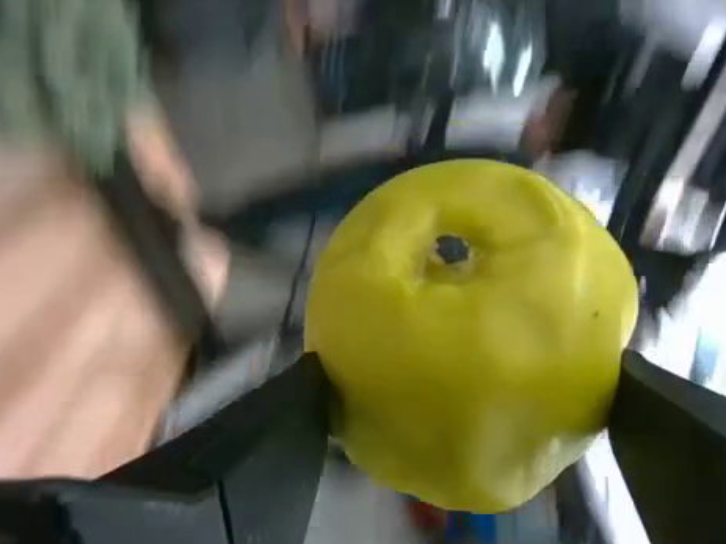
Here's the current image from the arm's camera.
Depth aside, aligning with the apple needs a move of 0 centimeters to the left and 2 centimeters up.
